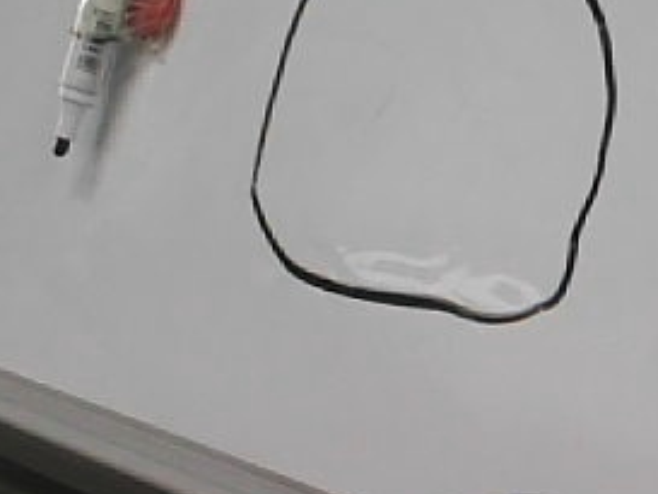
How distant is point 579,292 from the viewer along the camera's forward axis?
34.3cm

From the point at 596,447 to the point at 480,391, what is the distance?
0.140ft

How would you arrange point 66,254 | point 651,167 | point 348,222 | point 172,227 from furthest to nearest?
1. point 66,254
2. point 172,227
3. point 348,222
4. point 651,167

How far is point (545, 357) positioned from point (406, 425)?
0.05m

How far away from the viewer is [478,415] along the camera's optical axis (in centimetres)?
36.0

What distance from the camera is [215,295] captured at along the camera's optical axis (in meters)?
0.43

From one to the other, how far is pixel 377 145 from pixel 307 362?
77 mm

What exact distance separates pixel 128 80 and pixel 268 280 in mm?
111

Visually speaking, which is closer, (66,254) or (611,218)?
(611,218)

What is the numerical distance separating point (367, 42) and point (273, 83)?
4.2 cm

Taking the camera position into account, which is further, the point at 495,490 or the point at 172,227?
the point at 172,227

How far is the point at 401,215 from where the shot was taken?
1.273ft

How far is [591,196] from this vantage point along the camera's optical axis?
345 millimetres

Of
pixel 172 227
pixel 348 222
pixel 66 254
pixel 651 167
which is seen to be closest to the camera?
pixel 651 167

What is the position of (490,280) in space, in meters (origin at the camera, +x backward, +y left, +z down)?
(-0.364, -0.050, 0.010)

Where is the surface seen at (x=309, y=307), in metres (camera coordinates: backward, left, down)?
(-0.407, 0.006, 0.021)

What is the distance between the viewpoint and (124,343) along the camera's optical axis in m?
0.46

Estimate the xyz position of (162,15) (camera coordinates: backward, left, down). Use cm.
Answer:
(-46.6, 6.2, -8.8)

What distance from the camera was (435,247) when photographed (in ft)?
1.24

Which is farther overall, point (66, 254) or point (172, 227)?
point (66, 254)

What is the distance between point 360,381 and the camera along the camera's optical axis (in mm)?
389

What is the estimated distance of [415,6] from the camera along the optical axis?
396 mm

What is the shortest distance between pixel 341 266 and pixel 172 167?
3.58 inches
